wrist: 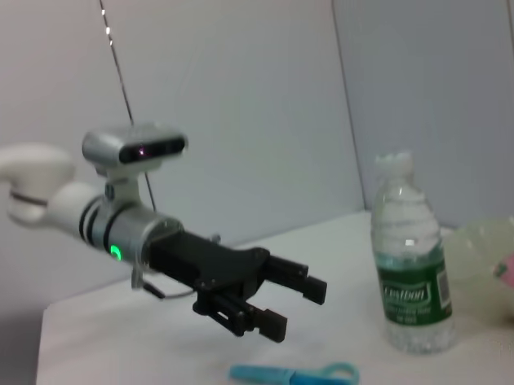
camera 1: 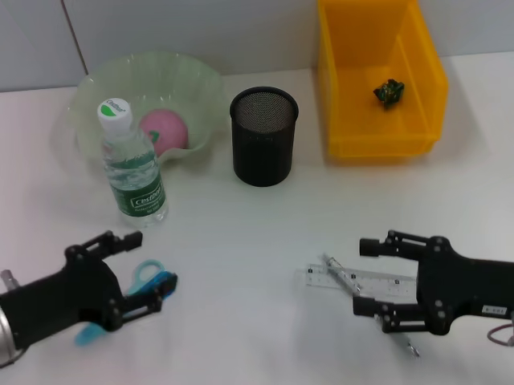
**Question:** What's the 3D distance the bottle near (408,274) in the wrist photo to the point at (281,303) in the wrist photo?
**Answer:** 0.220 m

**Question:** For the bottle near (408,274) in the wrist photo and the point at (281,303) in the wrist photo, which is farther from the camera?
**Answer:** the point at (281,303) in the wrist photo

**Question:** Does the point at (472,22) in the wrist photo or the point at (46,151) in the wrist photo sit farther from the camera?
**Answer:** the point at (472,22) in the wrist photo

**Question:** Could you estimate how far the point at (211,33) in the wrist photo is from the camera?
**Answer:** 0.834 m

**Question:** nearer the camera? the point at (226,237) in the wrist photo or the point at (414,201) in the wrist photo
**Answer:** the point at (414,201) in the wrist photo

